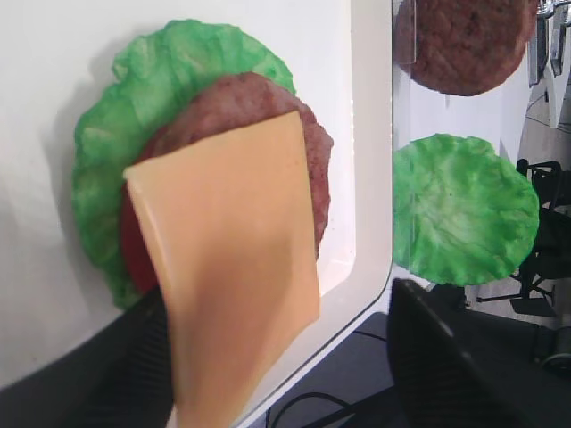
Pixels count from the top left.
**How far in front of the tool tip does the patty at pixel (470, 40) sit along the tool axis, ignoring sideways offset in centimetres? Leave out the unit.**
20.1

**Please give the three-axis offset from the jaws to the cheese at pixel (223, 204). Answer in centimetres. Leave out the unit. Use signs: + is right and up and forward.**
[-1.8, +2.5, +0.7]

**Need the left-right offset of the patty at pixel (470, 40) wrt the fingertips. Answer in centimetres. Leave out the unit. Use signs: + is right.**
+12.1

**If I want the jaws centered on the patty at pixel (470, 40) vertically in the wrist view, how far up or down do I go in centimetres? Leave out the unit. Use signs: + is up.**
+5.9

